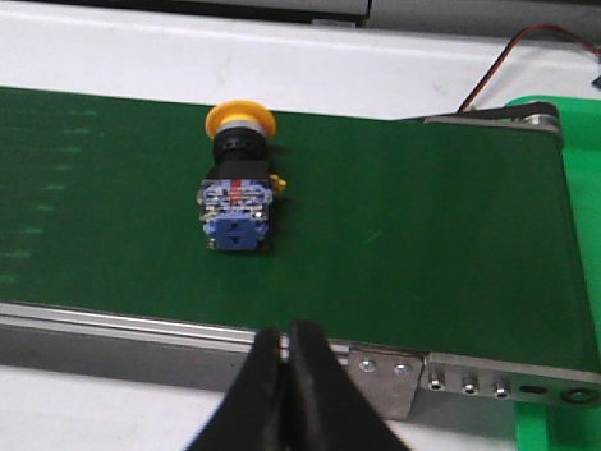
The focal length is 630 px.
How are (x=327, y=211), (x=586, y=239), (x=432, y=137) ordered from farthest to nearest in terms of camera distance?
1. (x=586, y=239)
2. (x=432, y=137)
3. (x=327, y=211)

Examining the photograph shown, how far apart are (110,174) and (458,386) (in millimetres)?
208

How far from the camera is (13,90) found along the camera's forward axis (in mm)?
379

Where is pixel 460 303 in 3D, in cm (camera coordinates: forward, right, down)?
(29.7, 7.4, 3.6)

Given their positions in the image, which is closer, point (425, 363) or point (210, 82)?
point (425, 363)

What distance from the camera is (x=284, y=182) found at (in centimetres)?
33.6

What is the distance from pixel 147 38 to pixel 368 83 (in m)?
0.189

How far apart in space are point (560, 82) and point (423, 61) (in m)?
0.105

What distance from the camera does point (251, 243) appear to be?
0.994 feet

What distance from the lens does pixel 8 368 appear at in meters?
0.344

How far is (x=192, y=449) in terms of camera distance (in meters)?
0.076

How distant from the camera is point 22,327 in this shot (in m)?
0.299

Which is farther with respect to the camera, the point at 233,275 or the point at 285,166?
the point at 285,166

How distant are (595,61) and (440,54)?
4.76 inches

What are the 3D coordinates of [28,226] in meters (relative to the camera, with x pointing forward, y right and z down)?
(0.319, -0.139, 0.001)

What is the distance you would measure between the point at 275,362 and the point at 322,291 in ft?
0.666

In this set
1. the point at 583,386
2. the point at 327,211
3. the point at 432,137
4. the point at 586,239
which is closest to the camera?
the point at 583,386

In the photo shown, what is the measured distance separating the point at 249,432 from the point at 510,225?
0.896ft

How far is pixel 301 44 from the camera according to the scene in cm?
51.9

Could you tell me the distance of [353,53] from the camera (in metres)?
0.513

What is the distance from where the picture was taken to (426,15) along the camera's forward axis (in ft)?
1.710

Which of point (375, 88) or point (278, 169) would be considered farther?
point (375, 88)

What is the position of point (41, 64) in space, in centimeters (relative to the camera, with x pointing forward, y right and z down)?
(50.1, -20.9, -13.0)
